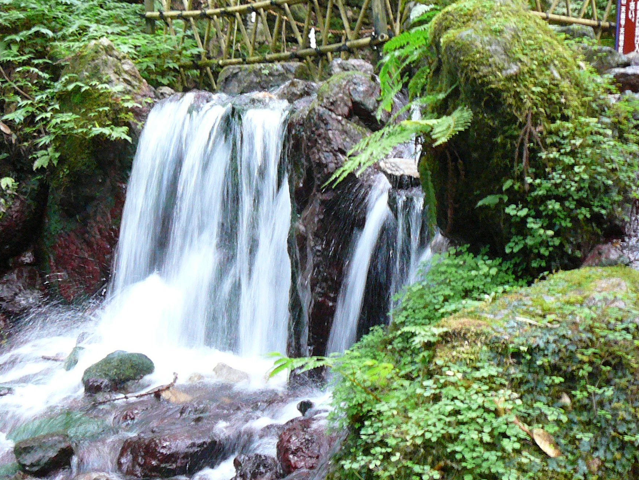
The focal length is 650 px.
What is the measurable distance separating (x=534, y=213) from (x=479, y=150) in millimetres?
517

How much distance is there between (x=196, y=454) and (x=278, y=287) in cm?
264

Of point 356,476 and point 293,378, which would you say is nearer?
point 356,476

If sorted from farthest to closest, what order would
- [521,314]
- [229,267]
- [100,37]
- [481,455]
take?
[100,37] > [229,267] > [521,314] > [481,455]

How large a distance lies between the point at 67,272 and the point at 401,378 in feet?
22.0

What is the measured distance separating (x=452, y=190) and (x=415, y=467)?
2.19 metres

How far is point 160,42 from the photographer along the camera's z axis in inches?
409

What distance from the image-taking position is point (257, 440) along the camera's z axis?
5.06 metres

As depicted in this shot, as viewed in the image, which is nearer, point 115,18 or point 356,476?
point 356,476

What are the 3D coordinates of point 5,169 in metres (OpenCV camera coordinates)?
(-4.32, -0.97, 8.70)

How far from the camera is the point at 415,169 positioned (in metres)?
5.99

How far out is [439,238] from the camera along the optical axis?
5255 millimetres

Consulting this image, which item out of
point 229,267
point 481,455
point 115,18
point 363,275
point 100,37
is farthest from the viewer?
point 115,18

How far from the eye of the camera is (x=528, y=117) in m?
4.00

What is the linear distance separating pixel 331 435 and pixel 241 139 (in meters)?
4.56

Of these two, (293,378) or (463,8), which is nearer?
(463,8)

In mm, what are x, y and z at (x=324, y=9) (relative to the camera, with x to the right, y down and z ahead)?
(82, -4442, 12676)

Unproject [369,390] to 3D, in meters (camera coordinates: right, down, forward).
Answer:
(0.23, 0.71, 3.05)

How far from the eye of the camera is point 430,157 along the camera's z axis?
4.50m

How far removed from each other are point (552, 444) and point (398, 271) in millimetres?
3372

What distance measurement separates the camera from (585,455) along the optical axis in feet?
8.59

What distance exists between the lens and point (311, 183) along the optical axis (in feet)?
20.9

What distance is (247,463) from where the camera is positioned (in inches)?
175
